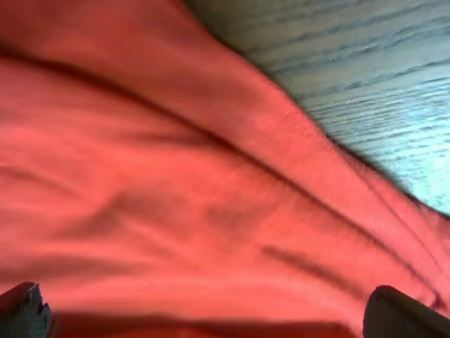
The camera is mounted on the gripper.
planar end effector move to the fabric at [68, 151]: Left by 5 cm, then up by 1 cm.
